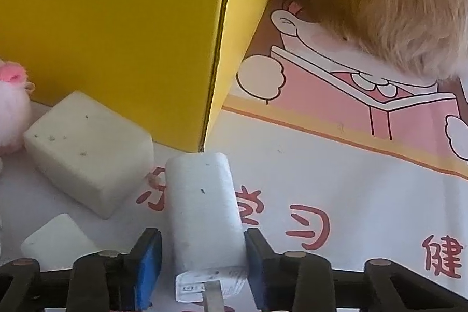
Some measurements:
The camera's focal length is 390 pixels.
Q: If the picture were reflected across its vertical centre line, is the small white cube charger at pixel (59, 241) then to the left or right of the white plug adapter at pixel (205, 215)?
A: right
Q: Sorting by position in the frame with the lowest in the image listed first, which of the cream block at pixel (88, 147) or the white plug adapter at pixel (205, 215) comes first?
A: the white plug adapter
Q: To correct an aim that landed on the cream block at pixel (88, 147) when the white plug adapter at pixel (205, 215) was the target, which way in the image should it move, left or right?
A: right
